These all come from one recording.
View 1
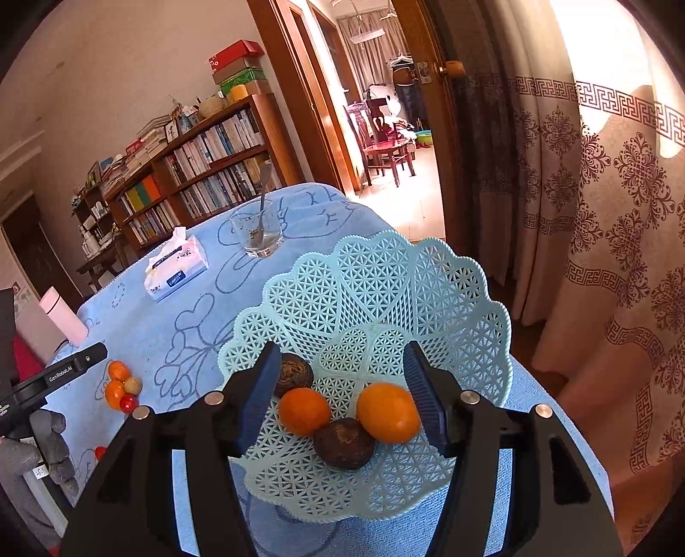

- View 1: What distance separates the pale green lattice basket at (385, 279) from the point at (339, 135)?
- 226.7 cm
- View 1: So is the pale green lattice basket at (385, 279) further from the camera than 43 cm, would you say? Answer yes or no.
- no
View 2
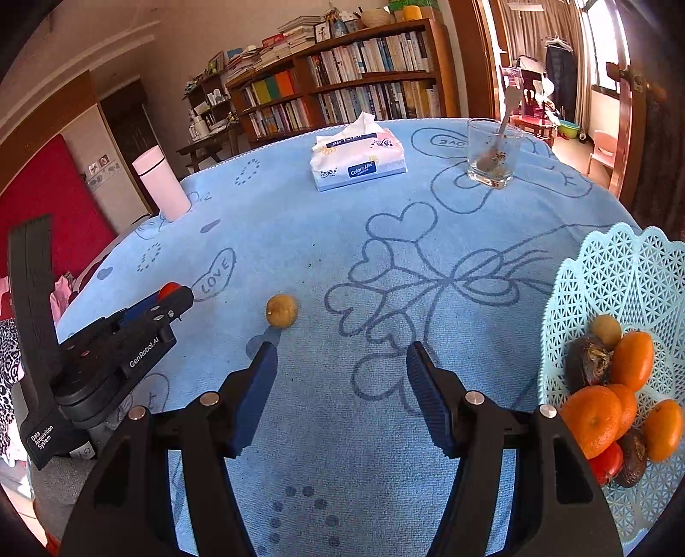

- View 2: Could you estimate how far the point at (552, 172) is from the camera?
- 25.2 cm
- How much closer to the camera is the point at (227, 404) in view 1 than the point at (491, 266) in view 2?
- 12.2 cm
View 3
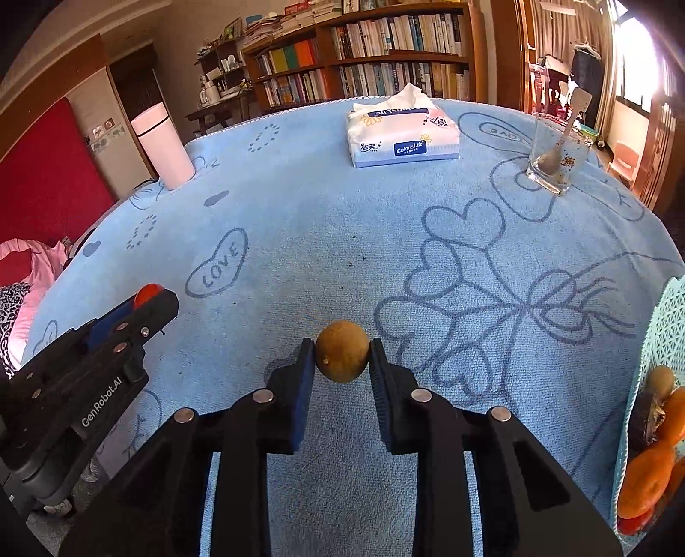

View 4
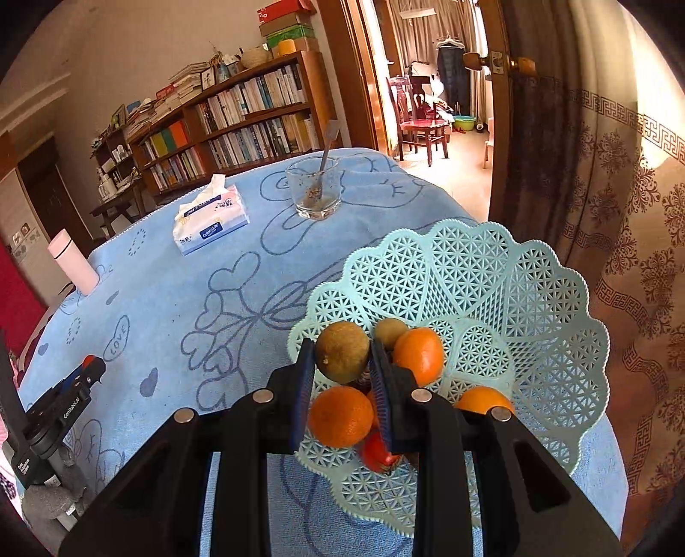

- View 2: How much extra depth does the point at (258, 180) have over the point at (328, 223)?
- 14.4 cm
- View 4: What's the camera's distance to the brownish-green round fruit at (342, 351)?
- 10.8 cm
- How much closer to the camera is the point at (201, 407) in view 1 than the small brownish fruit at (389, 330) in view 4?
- 12.1 cm
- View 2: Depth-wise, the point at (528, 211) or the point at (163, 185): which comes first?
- the point at (528, 211)
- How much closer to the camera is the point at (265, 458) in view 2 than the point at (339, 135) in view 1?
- 195.0 cm
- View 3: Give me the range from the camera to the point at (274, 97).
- 157.2 cm
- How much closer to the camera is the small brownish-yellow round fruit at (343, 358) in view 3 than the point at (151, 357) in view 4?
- 13.9 cm
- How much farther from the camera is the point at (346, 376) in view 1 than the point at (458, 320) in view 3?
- 5.2 cm
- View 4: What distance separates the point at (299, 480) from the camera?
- 14.4 cm
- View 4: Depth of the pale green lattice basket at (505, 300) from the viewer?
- 17.6 cm
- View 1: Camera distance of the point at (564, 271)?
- 46.5 cm
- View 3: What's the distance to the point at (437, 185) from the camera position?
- 22.8 cm
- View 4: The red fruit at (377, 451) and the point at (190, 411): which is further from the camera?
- the red fruit at (377, 451)
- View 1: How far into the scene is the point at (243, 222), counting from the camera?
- 36.0 cm
